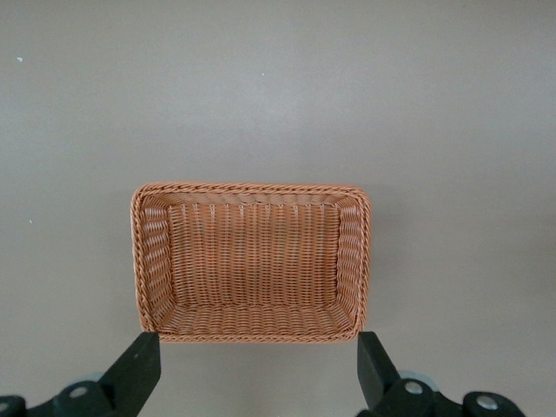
Q: The brown basket seen at [241, 262] — left of the gripper or not? (yes/no)
A: Yes.
Q: Along the direction of approach, how far does the brown basket seen at [241, 262] lie ahead of the tips?
A: 385 millimetres.
